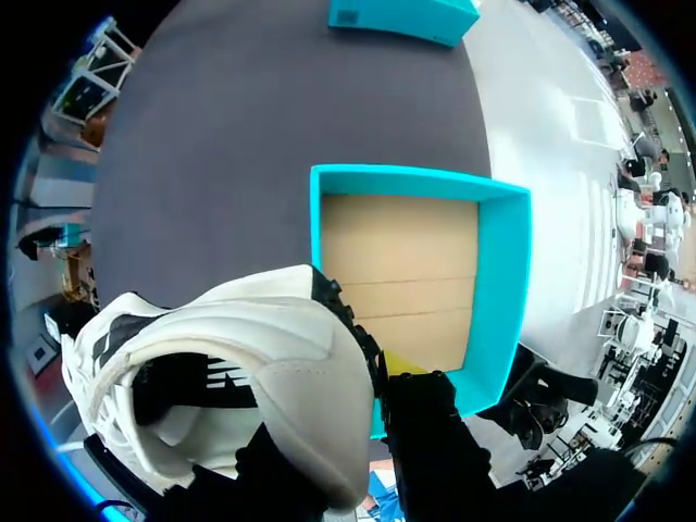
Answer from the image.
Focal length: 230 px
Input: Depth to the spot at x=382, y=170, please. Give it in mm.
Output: 222 mm
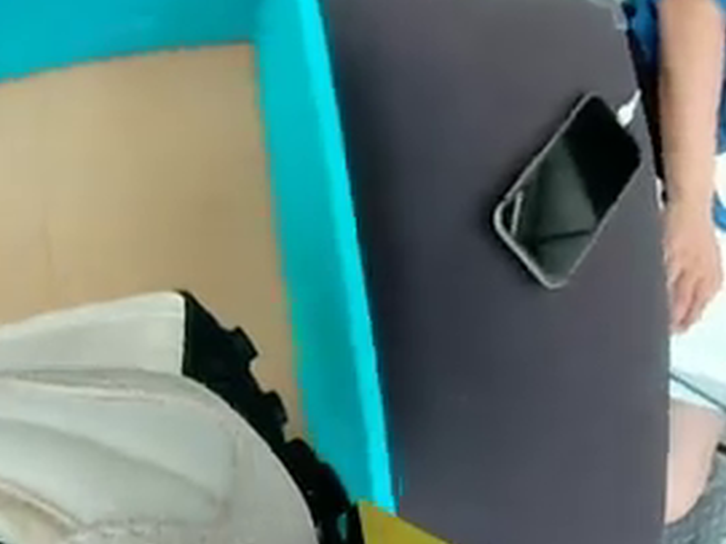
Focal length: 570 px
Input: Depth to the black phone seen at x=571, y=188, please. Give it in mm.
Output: 396 mm
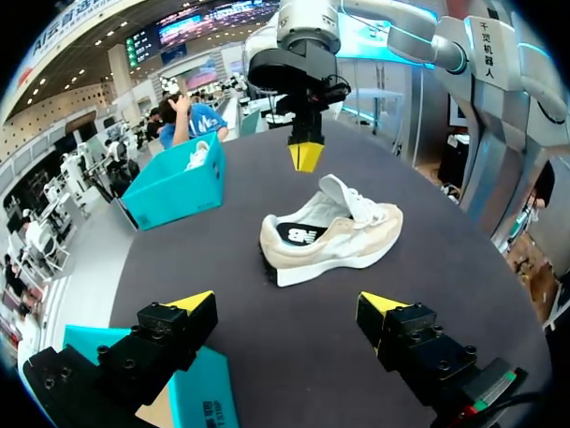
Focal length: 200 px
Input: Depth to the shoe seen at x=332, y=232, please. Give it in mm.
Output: 284 mm
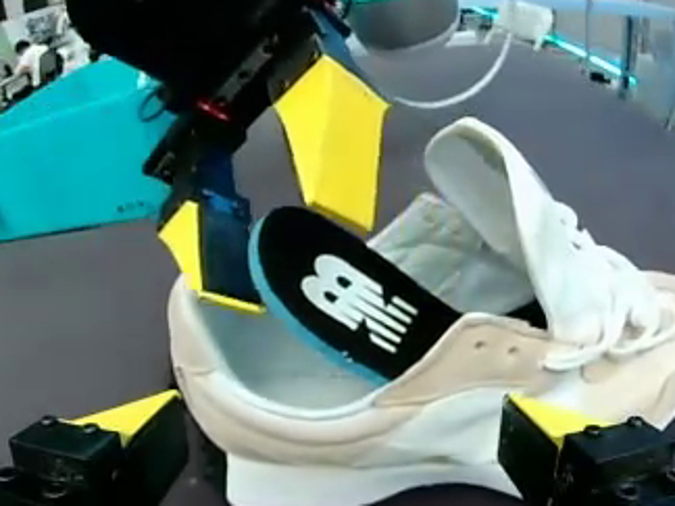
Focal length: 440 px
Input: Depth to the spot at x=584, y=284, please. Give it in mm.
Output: 145 mm
